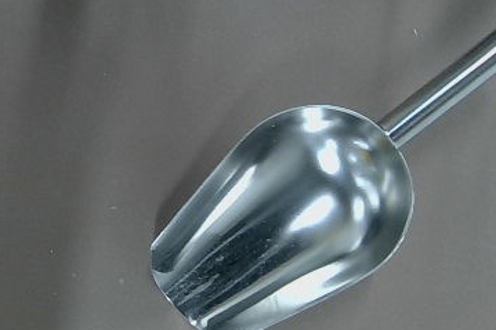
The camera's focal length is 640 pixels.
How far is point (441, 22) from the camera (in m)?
0.372
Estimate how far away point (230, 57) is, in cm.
37.0
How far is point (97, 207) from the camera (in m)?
0.367
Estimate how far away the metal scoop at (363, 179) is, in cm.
33.0
